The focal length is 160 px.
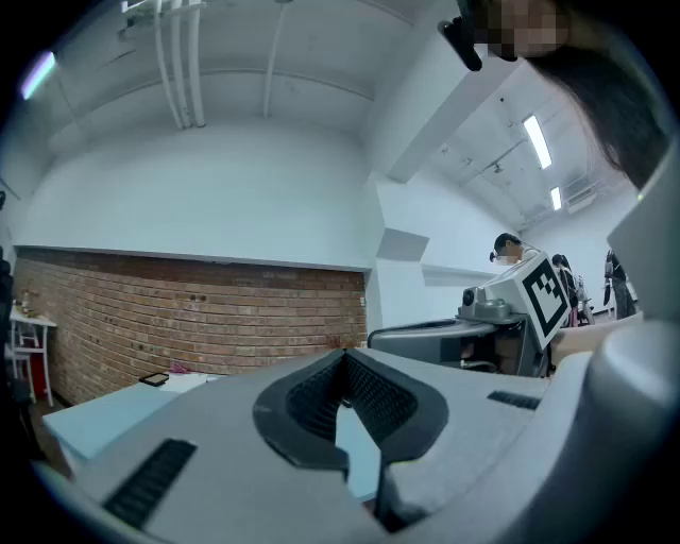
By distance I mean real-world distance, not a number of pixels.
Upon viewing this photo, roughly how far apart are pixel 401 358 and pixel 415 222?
1.198 meters

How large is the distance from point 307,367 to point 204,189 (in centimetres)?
135.9

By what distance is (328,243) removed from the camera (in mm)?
1044

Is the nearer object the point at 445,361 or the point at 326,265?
the point at 445,361

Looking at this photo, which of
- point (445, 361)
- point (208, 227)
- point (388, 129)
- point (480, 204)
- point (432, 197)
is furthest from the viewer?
point (480, 204)

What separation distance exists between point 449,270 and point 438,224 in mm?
495

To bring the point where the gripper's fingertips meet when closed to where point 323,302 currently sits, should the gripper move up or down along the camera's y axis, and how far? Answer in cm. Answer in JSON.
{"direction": "down", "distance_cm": 15.6}

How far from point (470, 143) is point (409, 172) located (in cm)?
156.2

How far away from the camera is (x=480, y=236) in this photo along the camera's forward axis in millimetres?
1892

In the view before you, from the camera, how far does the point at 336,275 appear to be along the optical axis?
3.747 feet

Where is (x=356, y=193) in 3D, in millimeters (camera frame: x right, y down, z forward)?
(127, -658, 1286)

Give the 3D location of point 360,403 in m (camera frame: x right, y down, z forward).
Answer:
(0.012, 0.084, 0.084)

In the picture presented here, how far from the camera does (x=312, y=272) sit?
1090mm

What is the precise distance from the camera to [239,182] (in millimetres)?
954

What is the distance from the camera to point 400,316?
0.988m

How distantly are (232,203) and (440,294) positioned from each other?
6.223ft

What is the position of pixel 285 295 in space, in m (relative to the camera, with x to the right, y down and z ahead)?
(-0.357, 0.159, 0.980)

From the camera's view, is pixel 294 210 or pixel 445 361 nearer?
pixel 445 361

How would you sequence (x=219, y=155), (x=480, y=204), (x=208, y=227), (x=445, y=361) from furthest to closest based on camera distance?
1. (x=480, y=204)
2. (x=219, y=155)
3. (x=208, y=227)
4. (x=445, y=361)

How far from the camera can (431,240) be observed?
137.8 cm

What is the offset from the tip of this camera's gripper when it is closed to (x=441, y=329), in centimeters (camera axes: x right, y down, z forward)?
(7.5, -0.4, 0.7)

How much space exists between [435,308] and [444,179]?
2.066 m

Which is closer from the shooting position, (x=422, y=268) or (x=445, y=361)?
(x=445, y=361)

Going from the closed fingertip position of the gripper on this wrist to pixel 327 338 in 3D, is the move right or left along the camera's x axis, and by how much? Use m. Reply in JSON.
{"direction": "left", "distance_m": 0.096}

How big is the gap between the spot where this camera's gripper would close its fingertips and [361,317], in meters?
1.048

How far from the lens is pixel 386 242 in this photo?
40.53 inches

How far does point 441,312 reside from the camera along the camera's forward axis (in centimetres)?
136.7
